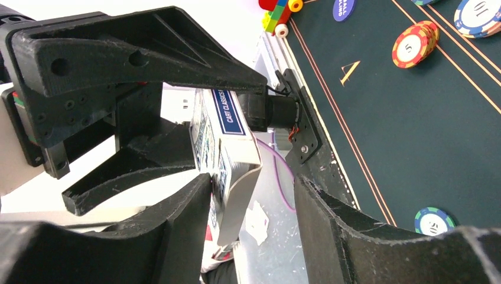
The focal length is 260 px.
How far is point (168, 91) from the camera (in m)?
0.43
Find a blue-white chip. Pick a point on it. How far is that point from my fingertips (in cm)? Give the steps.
Where the fingertips would meet: at (251, 191), depth ~ 14.8 cm
Blue-white chip: at (433, 223), depth ~ 25.5 cm
Forward = object depth - fingertip depth = 25.5 - 14.8 = 10.7 cm
Right of the fingertips ~ 18.1 cm
Down from the fingertips ~ 5.2 cm
Distance = sqrt(forward**2 + right**2 + down**2) = sqrt(10.7**2 + 18.1**2 + 5.2**2) = 21.7 cm
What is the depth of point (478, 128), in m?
0.23
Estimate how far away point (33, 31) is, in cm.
9.8
